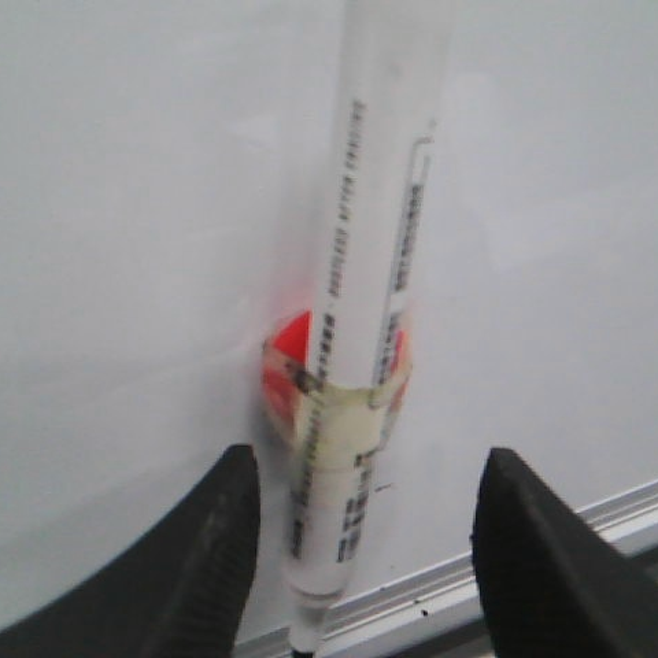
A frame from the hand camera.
Input: is the robot hand on the right or left of the whiteboard at (129, 147) in this shot?
Output: right
Input: Hey, how would you shift the marker at (394, 47) so it ends up where the whiteboard at (129, 147) is? Use the camera's left/right, up/down and forward/back. I need it in cm. Use signs: + is right and up and forward.
Output: (-4.3, -0.8, 2.3)
